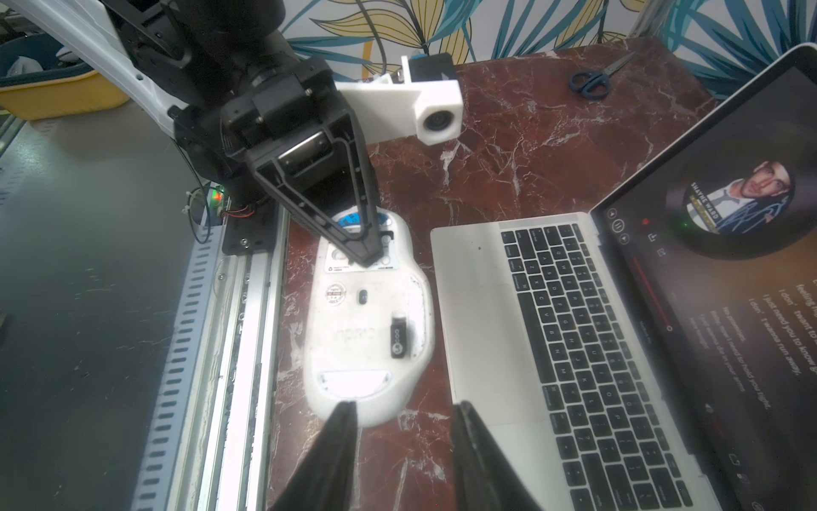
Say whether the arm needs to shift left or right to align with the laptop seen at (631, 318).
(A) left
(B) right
B
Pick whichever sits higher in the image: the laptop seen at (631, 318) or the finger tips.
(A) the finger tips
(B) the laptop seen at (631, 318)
B
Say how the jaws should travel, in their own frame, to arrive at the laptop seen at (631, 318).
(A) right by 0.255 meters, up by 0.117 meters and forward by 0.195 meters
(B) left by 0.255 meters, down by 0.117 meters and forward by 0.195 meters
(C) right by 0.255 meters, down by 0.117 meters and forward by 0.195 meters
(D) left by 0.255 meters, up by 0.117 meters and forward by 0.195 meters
C
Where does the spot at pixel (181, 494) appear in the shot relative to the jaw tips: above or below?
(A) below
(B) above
A
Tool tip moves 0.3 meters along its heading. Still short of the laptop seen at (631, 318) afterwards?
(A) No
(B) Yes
A
